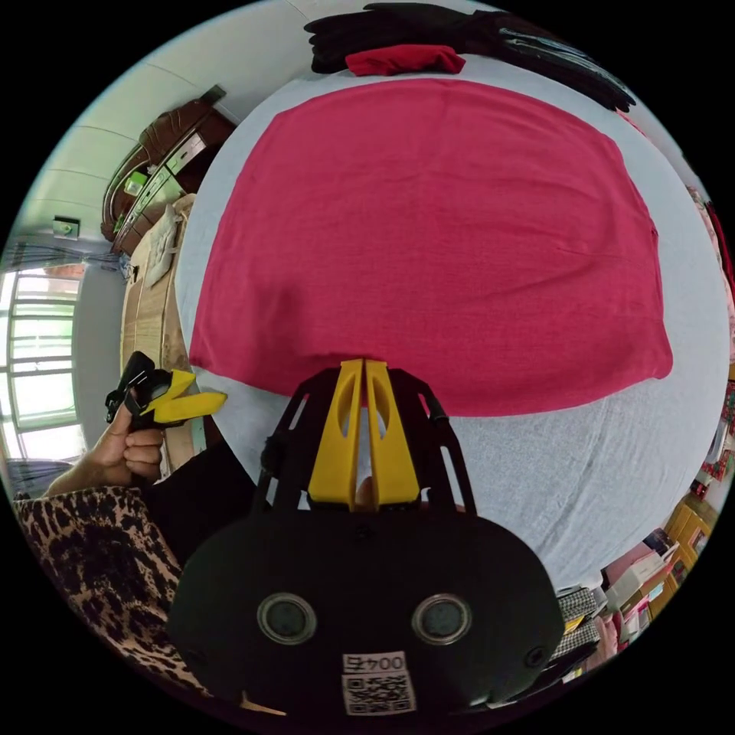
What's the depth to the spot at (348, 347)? 214 millimetres
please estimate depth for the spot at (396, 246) 188 millimetres
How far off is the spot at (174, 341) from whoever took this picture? 1094 millimetres
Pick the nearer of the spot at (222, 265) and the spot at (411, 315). the spot at (411, 315)
